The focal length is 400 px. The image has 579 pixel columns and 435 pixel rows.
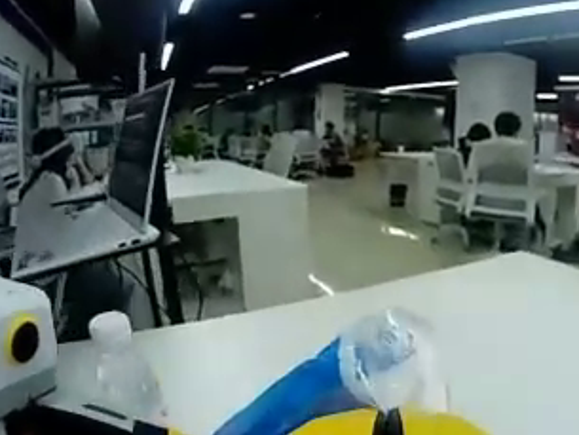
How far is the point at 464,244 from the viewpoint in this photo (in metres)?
3.19

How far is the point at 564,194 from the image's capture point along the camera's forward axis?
9.572ft

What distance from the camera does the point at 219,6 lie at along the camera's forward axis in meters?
4.32

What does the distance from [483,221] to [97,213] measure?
2703 mm

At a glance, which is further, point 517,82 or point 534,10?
point 517,82

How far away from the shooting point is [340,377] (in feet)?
0.43

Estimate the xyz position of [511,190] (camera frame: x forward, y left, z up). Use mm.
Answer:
(2395, -1461, 187)

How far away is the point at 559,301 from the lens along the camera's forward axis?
60.6cm

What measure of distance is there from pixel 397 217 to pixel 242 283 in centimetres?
265.2

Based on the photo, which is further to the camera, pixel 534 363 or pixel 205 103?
pixel 205 103

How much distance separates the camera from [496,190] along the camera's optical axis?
2475 millimetres

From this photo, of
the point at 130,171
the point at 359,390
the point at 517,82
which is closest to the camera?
the point at 359,390

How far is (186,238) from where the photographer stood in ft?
7.84

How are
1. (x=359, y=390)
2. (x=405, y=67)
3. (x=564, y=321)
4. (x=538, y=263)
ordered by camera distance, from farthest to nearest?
(x=405, y=67) → (x=538, y=263) → (x=564, y=321) → (x=359, y=390)

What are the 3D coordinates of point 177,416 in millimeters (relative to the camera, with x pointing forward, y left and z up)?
(404, 136, -217)

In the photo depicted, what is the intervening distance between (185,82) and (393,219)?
3.48 meters

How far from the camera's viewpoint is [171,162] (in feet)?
9.85

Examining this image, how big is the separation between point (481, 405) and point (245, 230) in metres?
1.64

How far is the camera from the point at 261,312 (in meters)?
0.66

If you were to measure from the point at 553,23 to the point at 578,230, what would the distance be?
259.0 cm

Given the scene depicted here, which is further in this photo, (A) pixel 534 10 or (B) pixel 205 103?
(B) pixel 205 103

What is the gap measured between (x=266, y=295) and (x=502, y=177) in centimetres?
173.0

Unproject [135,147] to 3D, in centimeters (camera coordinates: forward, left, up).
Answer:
(70.4, 28.9, 12.7)
